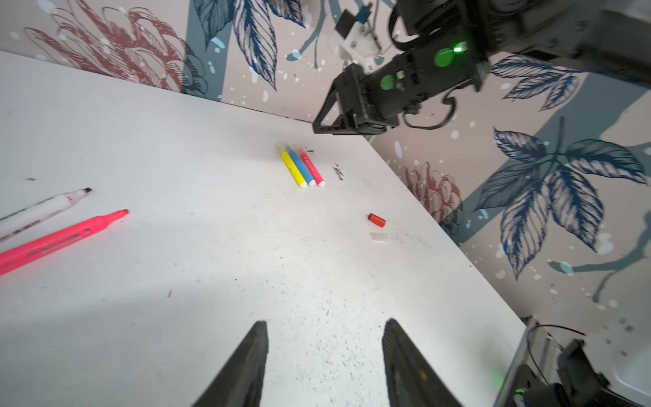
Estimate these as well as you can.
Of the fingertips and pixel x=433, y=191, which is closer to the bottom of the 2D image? The fingertips are closer to the bottom edge than pixel x=433, y=191.
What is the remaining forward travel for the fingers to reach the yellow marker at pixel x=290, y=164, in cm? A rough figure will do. Around 41 cm forward.
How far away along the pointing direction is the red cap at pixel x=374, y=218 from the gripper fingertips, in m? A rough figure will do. Roughly 0.37 m ahead of the tips.
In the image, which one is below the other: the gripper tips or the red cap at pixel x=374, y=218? The gripper tips appear below the red cap at pixel x=374, y=218 in the image.
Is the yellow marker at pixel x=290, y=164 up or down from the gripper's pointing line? It's down.
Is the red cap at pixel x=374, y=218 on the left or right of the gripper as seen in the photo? Easy: right.
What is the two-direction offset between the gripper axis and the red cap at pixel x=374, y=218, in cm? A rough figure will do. Move 12 cm right and 18 cm down.
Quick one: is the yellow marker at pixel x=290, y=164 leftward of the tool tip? yes
